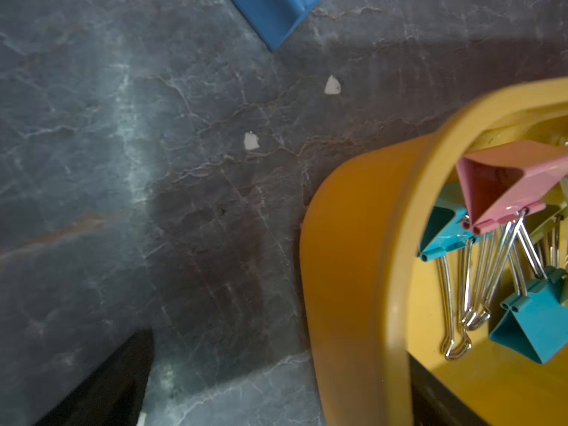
**Question:** Cropping steadily from the left border, which object starts losing pixels first: the pink clip near (x=543, y=163) or the blue clip near (x=274, y=4)?
**Answer:** The blue clip.

**Question:** To carry the pink clip near (x=543, y=163) over to the blue clip near (x=274, y=4), should the arm head toward the right side of the frame?
**Answer:** No.

**Question:** Sorting by position in the frame with the highest in the image listed first, which of the pink clip near (x=543, y=163) or the blue clip near (x=274, y=4) comes first?
**Answer:** The blue clip.

